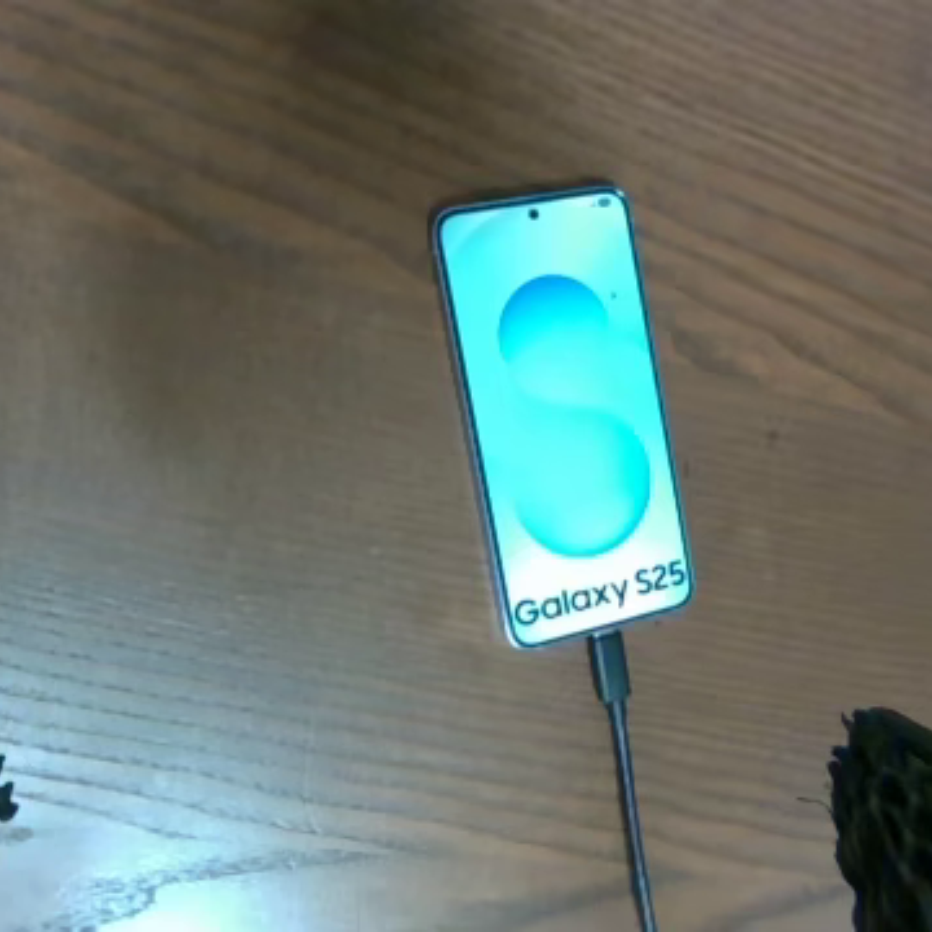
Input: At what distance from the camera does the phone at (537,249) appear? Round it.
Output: Roughly 27 cm.
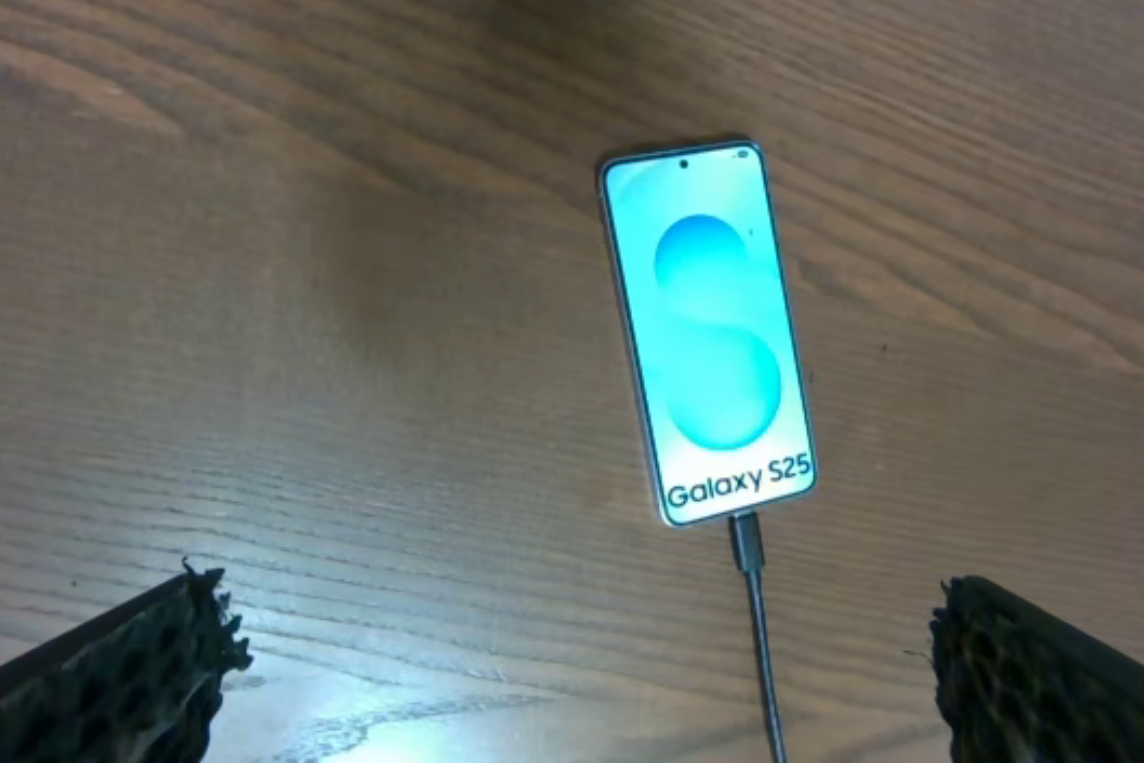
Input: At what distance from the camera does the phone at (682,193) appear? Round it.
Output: Roughly 27 cm.
